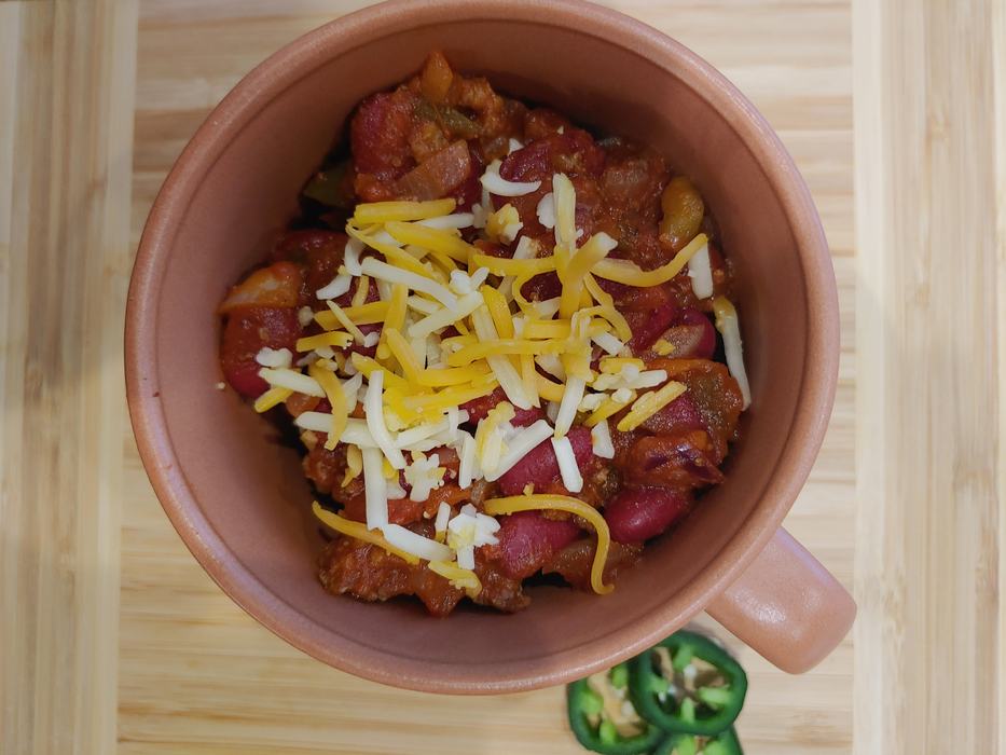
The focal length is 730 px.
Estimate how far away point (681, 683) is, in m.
0.18
